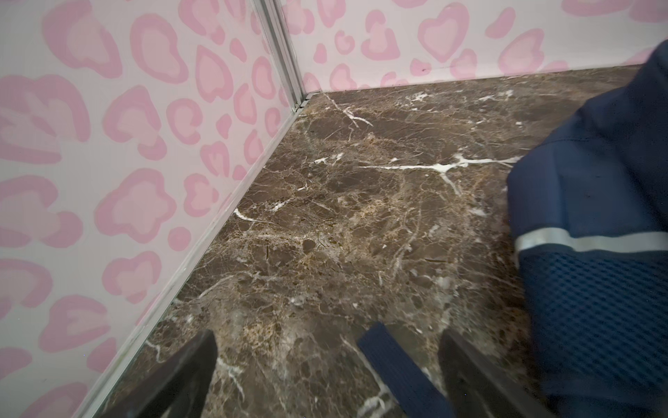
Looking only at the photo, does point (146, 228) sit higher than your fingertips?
yes
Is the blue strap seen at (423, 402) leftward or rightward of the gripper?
right
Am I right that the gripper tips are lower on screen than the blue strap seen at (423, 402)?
no
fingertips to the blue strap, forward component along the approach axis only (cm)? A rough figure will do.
2
